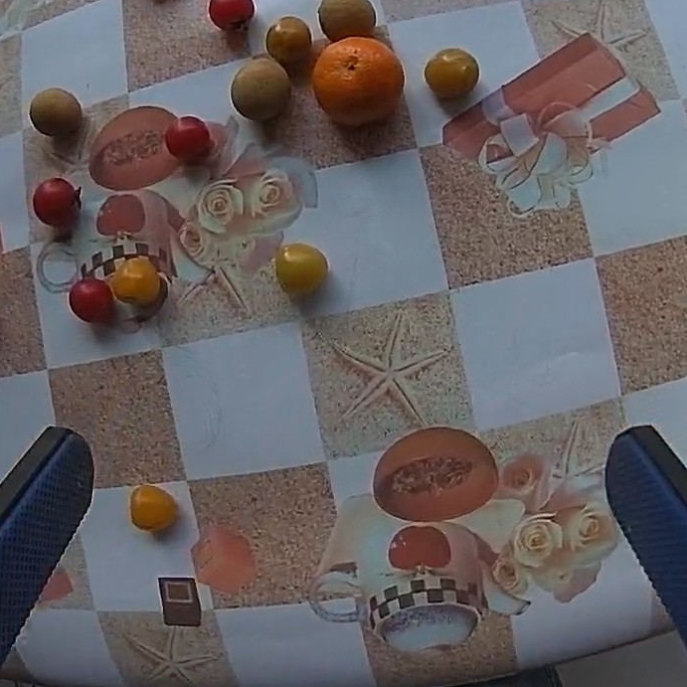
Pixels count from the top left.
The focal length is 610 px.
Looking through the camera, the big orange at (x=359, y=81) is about 0.240 m away.
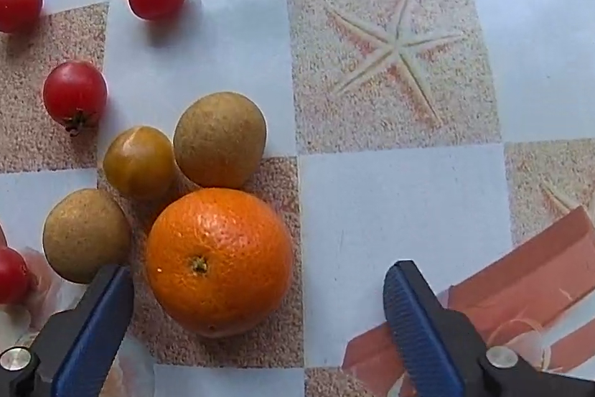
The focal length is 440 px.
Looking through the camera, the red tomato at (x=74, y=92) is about 0.127 m away.
